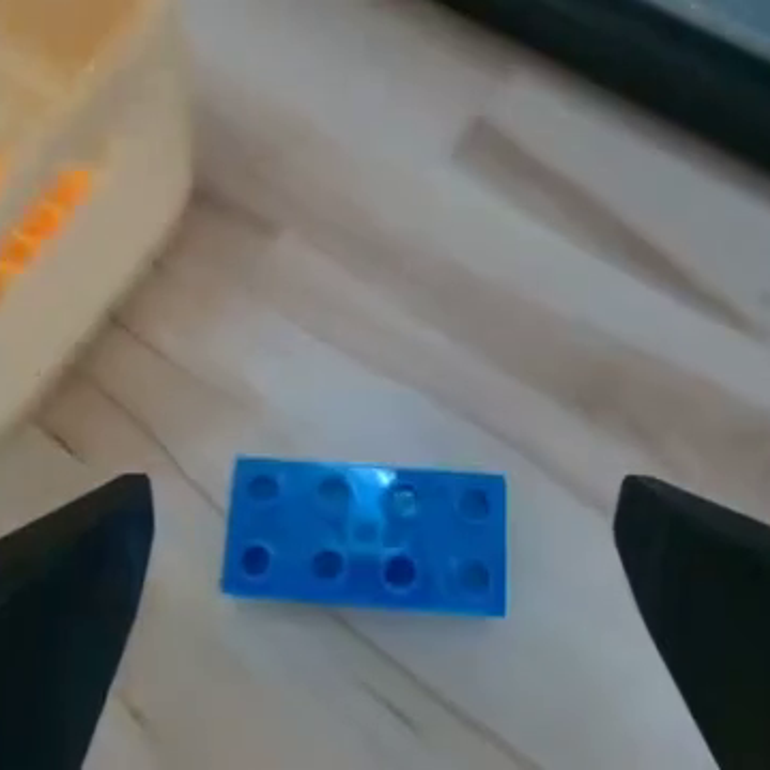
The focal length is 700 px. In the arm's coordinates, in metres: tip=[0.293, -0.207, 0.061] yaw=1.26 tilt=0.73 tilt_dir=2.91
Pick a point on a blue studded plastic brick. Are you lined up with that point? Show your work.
Blue studded plastic brick: at (353, 535)
Where the gripper would land if lowered vertically: (387, 550)
Error right in the image: about -0.007 m
Error up in the image: about 0.003 m
Image right, in the arm's axes = (cos(yaw), sin(yaw)) = (cos(1.26), sin(1.26)) = (0.306, 0.952)
Image up, in the arm's axes = (-sin(yaw), cos(yaw)) = (-0.952, 0.306)
Move = error right * image right + error up * image up = -0.007 * (0.306, 0.952) + 0.003 * (-0.952, 0.306) = (-0.005, -0.006) m
Goal = tip + move = (0.293, -0.207) + (-0.005, -0.006) = (0.288, -0.213) m
Length of the move = sqrt((-0.005)^2 + (-0.006)^2) = 0.008 m
Lined up (within 0.02 m)? 0.008 < 0.02, so yes
